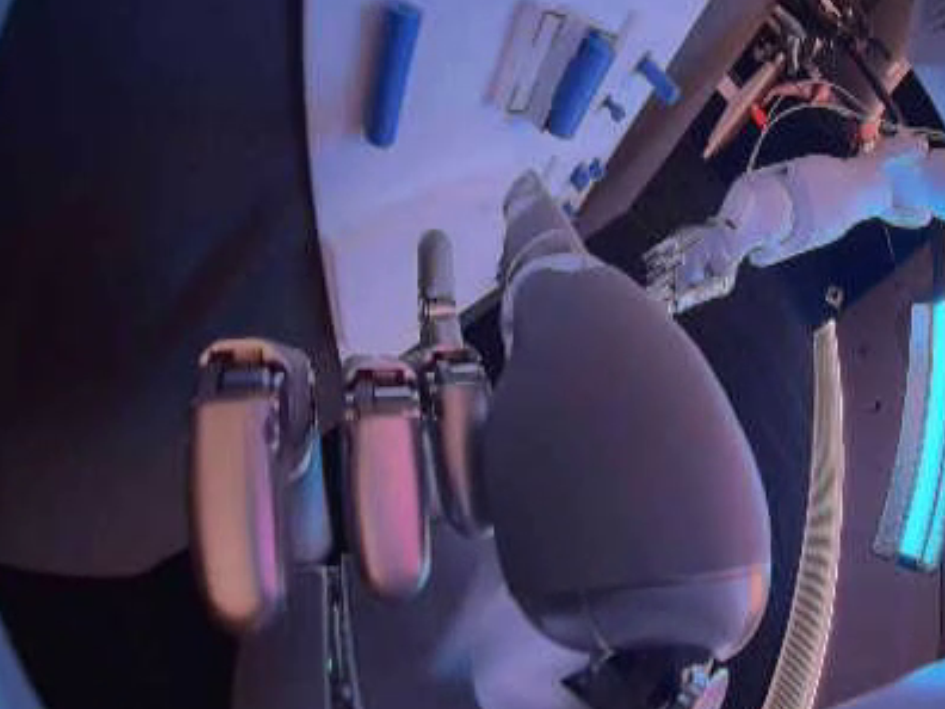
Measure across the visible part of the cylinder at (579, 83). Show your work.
Physical size ≈ 6.5 cm
Edges: (552, 135), (605, 35)
Size in pixels = √((605 - 552)² + (135 - 35)²) = 113 px
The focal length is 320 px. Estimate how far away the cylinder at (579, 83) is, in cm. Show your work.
Distance from the camera = focal length × physical size / size in pixels = 320 × 6.5 / 113 = 18.4 cm
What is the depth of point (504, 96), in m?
0.18
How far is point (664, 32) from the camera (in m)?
0.24
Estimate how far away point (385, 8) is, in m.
0.10
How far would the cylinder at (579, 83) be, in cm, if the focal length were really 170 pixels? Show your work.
Distance from the camera = focal length × physical size / size in pixels = 170 × 6.5 / 113 = 9.8 cm
